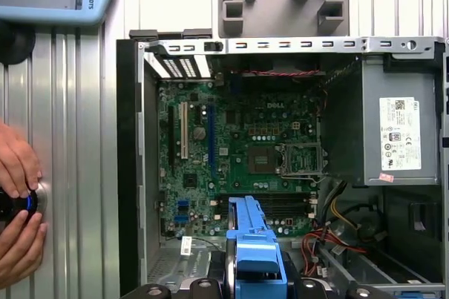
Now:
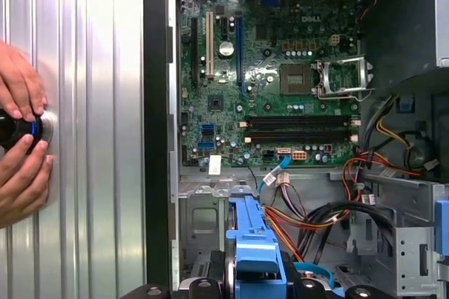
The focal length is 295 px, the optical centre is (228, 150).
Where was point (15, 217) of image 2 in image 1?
[13, 280]
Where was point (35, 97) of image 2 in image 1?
[31, 175]
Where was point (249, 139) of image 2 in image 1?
[219, 216]
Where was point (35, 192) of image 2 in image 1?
[31, 259]
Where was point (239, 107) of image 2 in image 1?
[211, 185]
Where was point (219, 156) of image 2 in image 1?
[189, 237]
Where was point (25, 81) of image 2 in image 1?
[21, 163]
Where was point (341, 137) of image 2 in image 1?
[301, 212]
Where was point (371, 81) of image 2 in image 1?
[326, 166]
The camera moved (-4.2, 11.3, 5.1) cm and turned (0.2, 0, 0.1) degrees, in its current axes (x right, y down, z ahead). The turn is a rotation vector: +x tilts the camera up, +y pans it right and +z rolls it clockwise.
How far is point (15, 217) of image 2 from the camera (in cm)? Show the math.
Same point in image 1: (13, 280)
Lens distortion: small
Without the rotation = (13, 280) rotated by (-0.2, 0, -0.1) degrees = (13, 282)
Disparity in y = 282 - 217 = 65 px
Pixels from centre = 282 - 150 = 132 px
Depth = (focal length · move down - pixels from centre · move ahead) / disparity = (295 · 11.3 - 132 · 5.1) / 65 = (3333.5 - 673.2) / 65 = 2660.3 / 65 = 40.9 cm
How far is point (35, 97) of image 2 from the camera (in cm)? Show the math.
Same point in image 1: (31, 175)
Lens distortion: small
Without the rotation = (31, 175) rotated by (-0.2, 0, -0.1) degrees = (31, 176)
Disparity in y = 176 - 97 = 79 px
Pixels from centre = 176 - 150 = 26 px
Depth = (focal length · move down - pixels from centre · move ahead) / disparity = (295 · 11.3 - 26 · 5.1) / 79 = (3333.5 - 132.6) / 79 = 3200.9 / 79 = 40.5 cm
